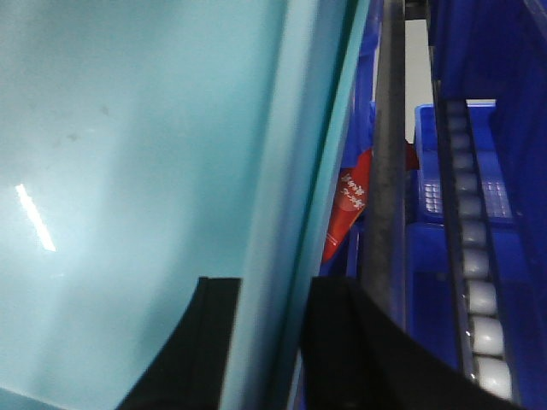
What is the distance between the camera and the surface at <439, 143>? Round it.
I'd estimate 54 cm.
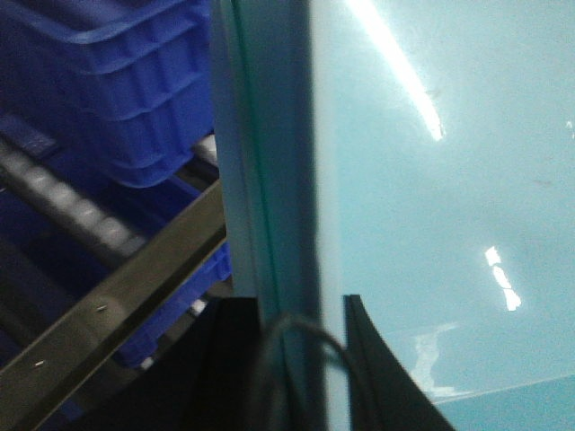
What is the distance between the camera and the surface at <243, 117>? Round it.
I'd estimate 10 cm.
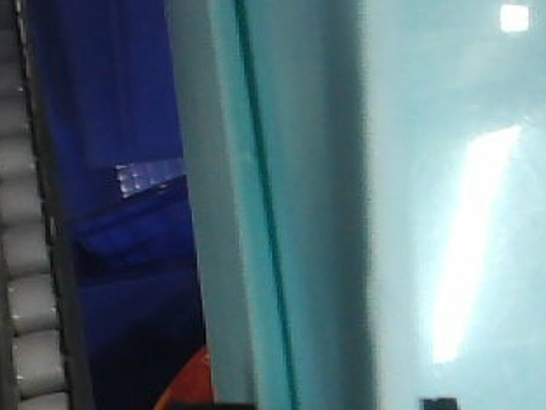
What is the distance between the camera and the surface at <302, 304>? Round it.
I'd estimate 10 cm.
